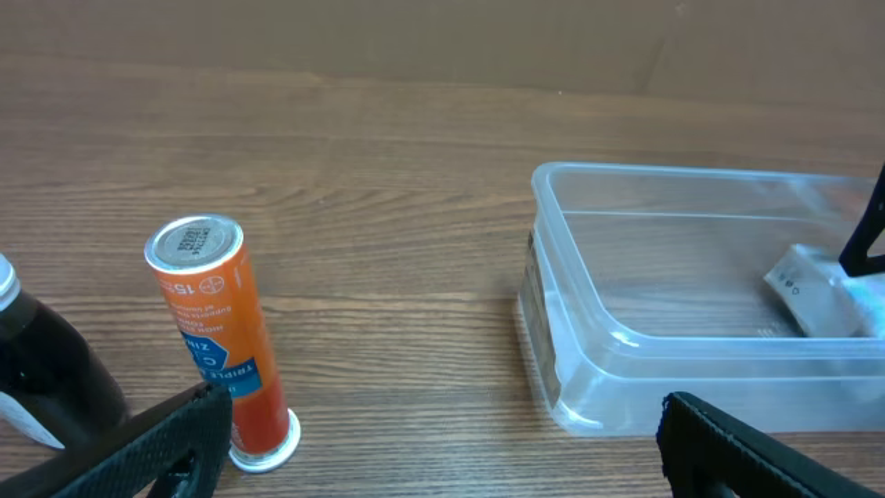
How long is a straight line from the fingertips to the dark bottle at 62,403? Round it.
17 cm.

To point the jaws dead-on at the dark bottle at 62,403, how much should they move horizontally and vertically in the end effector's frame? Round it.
Left by 15 cm, down by 6 cm.

